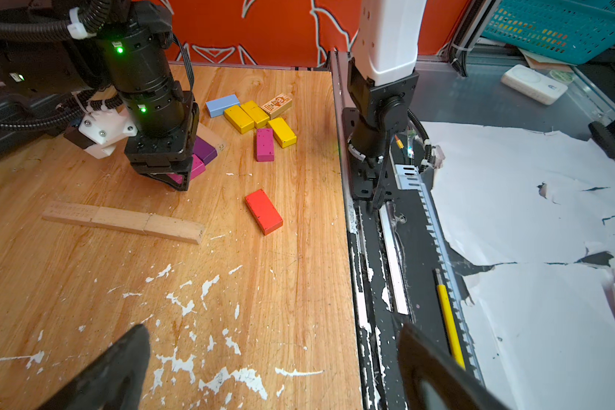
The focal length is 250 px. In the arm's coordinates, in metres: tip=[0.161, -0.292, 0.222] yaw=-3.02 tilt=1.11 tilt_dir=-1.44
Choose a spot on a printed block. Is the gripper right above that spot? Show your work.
Printed block: pixel (275, 105)
Spot straight below the gripper: (276, 371)
Offset right in the image ≈ 0.001 m
Offset up in the image ≈ 0.397 m
Image right, in the arm's axes = (cos(yaw), sin(yaw)) = (cos(-3.02), sin(-3.02)) = (-0.993, -0.121)
Image up, in the arm's axes = (-sin(yaw), cos(yaw)) = (0.121, -0.993)
Move = offset right × image right + offset up × image up = 0.001 × (-0.993, -0.121) + 0.397 × (0.121, -0.993) = (0.047, -0.394) m
Goal = tip + move = (0.161, -0.292) + (0.047, -0.394) = (0.208, -0.686) m
Length of the move = √(0.047² + (-0.394)²) = 0.397 m
Lined up (within 0.02 m)? 0.397 ≥ 0.02, so no
